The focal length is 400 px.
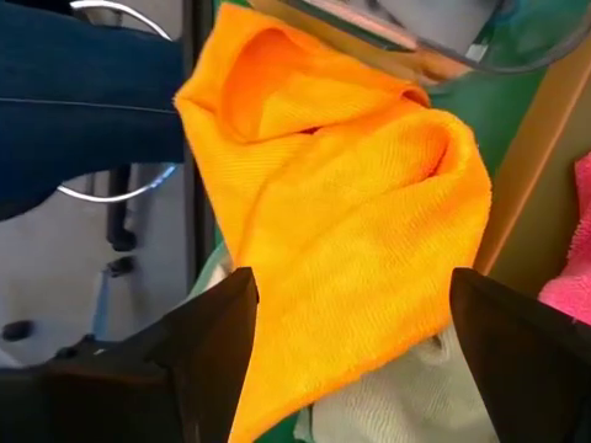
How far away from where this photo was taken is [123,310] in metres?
1.185

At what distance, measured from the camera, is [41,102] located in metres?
0.409

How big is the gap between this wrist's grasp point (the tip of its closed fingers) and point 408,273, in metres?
0.067

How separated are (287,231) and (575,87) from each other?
0.145 m

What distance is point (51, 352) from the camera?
4.065 ft

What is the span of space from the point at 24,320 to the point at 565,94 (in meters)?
1.477

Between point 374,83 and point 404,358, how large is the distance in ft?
0.470

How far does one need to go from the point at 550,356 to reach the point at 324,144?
15.3cm

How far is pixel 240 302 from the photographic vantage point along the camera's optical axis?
89 millimetres

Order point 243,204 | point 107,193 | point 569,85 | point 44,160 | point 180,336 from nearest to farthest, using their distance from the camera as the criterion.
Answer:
point 180,336 → point 569,85 → point 243,204 → point 44,160 → point 107,193

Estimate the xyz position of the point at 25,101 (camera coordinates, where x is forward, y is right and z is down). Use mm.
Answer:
(402, -263, -118)

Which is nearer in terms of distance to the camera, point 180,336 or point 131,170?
point 180,336

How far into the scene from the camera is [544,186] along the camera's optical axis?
224 millimetres

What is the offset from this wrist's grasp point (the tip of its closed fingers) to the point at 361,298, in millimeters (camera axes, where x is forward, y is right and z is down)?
(63, 12, 15)

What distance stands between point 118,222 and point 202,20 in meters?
0.966

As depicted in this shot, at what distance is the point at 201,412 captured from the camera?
7.0cm

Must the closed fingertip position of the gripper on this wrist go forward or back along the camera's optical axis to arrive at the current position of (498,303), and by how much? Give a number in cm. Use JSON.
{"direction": "back", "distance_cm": 2.6}

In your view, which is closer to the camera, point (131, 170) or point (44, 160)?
point (44, 160)

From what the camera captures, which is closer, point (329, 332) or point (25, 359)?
point (329, 332)

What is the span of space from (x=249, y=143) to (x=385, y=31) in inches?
3.98

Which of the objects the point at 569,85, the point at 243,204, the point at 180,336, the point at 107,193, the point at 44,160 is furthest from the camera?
the point at 107,193

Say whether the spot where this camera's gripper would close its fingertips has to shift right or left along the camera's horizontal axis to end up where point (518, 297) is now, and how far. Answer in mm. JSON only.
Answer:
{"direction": "right", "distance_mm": 29}

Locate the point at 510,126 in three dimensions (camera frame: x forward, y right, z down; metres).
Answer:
(0.224, 0.126, -0.056)

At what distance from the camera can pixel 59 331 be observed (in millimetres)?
1236

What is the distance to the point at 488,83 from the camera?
22.4 cm

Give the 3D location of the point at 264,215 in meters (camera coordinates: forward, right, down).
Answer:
(0.211, -0.016, -0.003)

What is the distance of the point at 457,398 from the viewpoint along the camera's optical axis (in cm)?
19.9
